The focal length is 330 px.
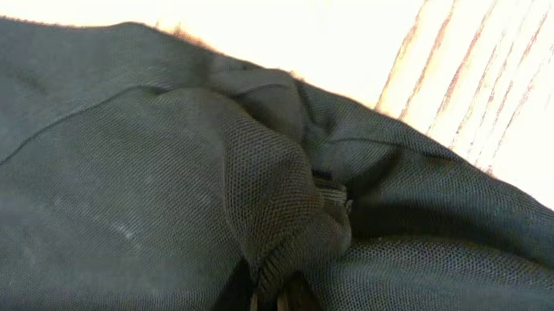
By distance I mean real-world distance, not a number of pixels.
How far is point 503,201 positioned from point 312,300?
3.08 inches

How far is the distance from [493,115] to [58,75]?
164 millimetres

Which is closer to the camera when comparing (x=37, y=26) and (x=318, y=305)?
(x=318, y=305)

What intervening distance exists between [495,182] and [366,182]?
4.0 cm

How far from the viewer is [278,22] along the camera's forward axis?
0.395 feet

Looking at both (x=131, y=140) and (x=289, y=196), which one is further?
(x=131, y=140)

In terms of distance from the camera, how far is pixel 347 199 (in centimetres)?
11.3

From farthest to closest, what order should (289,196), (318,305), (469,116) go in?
(469,116), (289,196), (318,305)

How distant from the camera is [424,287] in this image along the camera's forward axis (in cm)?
10.1

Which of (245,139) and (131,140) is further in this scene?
(131,140)

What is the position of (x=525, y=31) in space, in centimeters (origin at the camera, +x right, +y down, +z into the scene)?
(8.2, -4.1, 10.8)

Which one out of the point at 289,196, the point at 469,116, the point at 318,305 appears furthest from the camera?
the point at 469,116

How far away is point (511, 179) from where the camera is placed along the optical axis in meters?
0.112

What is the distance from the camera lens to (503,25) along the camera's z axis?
10.9cm

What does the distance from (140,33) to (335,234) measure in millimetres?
100

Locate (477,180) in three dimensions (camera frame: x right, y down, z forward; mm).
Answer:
(65, 8, 106)

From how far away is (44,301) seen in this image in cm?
12.6

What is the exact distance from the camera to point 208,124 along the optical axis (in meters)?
0.107

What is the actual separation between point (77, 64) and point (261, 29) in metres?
0.075

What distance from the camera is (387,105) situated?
11.8cm

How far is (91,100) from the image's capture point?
12.2cm

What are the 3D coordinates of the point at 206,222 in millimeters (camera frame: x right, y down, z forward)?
(-24, 23, 112)

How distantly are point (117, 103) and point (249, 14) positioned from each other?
2.39 inches
